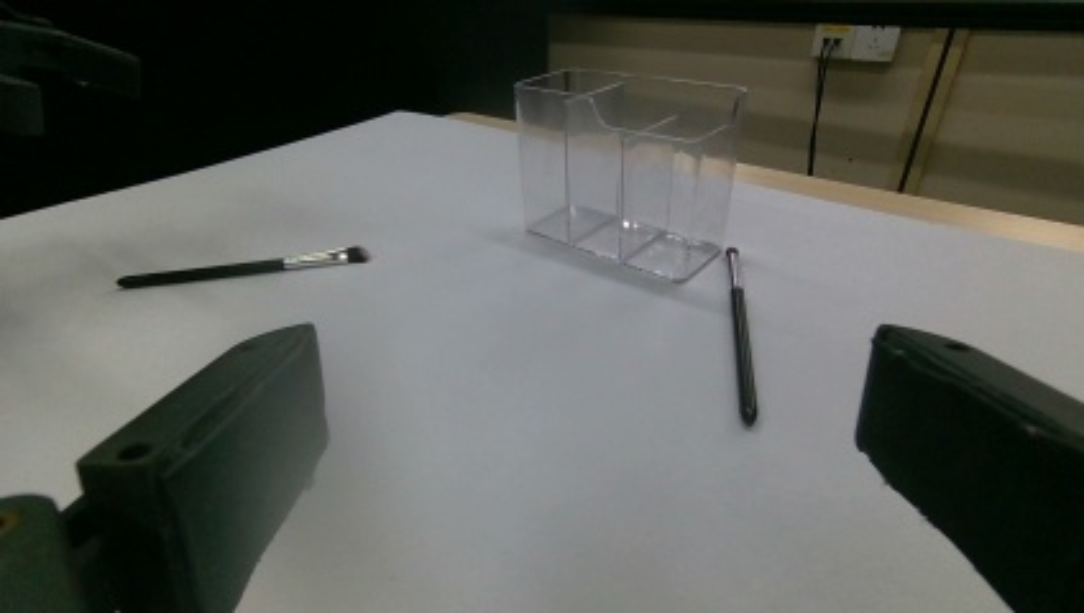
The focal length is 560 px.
Width-wise, the organizer comes in at 13.0 centimetres.
